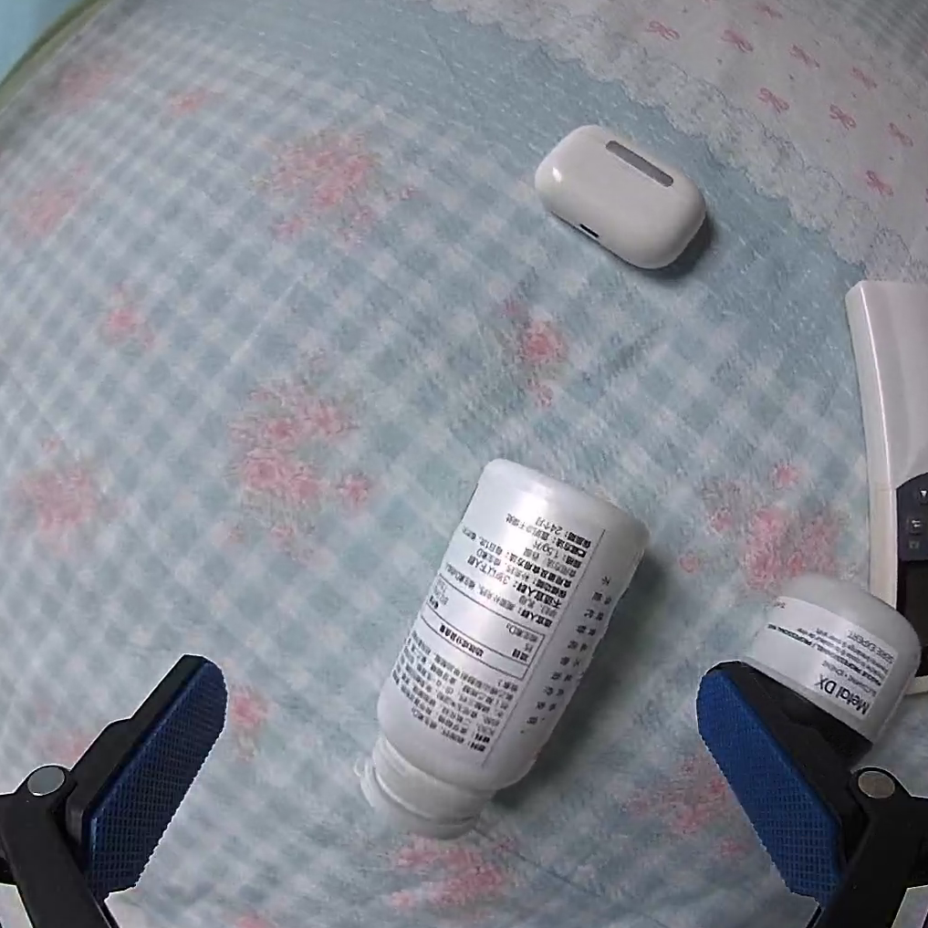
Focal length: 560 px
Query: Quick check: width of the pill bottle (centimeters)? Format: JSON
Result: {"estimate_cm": 5}
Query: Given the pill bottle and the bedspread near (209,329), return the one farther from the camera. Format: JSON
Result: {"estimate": "bedspread"}
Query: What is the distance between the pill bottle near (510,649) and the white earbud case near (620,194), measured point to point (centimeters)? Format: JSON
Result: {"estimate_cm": 15}
